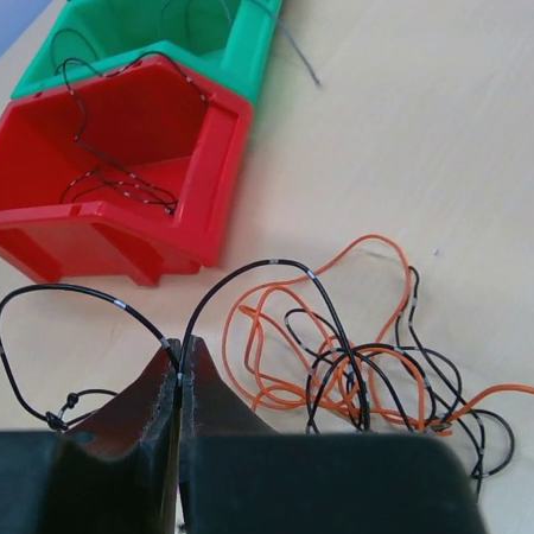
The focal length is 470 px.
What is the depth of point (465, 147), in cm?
24.6
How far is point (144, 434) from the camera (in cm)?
7.5
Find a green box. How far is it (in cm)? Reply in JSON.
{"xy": [106, 32], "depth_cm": 40.6}
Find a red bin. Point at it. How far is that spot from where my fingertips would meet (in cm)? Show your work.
Where the fingertips would meet: at (185, 348), depth ≈ 14.9 cm
Red bin: at (145, 125), depth ≈ 32.7 cm
Ahead = object depth - fingertip depth = 32.7 - 14.9 = 17.8 cm
Right of the fingertips ≈ -3.4 cm
Down from the fingertips ≈ -13.3 cm
Straight-line distance = √(ahead² + right² + down²) = √(17.8² + (-3.4)² + (-13.3)²) = 22.5 cm
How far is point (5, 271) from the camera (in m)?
0.382
